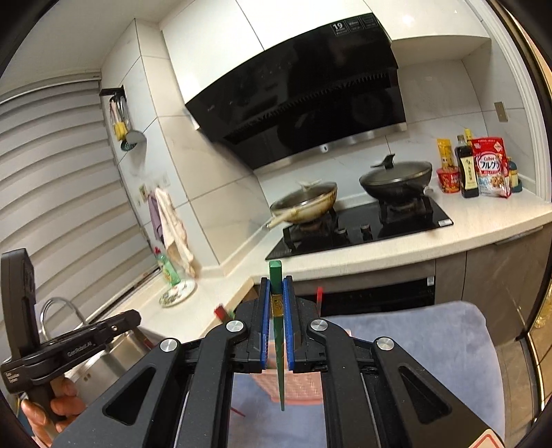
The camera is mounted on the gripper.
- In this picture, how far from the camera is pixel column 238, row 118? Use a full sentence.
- From where the picture was taken, pixel column 238, row 118 is about 84 cm away.
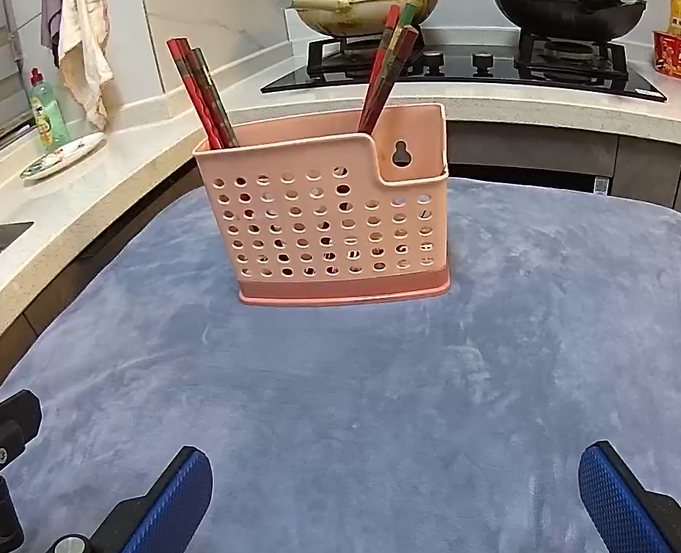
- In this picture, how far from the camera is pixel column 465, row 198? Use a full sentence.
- From where the picture was taken, pixel column 465, row 198 is about 50 cm away.
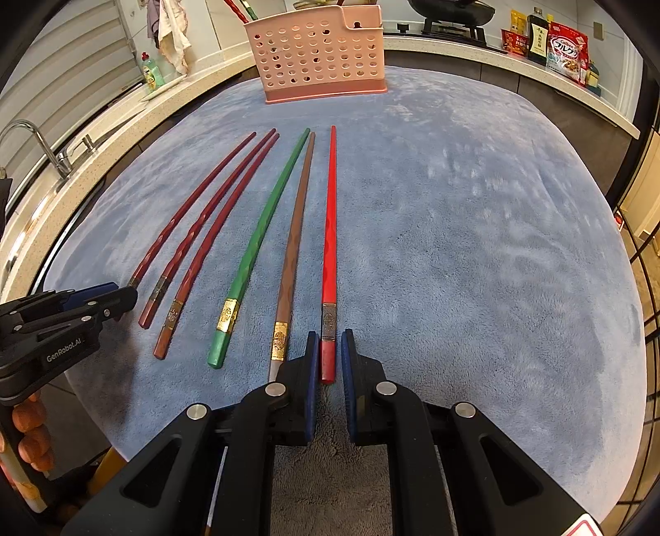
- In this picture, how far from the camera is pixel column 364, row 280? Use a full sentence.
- From where the picture was taken, pixel column 364, row 280 is about 14 cm away.
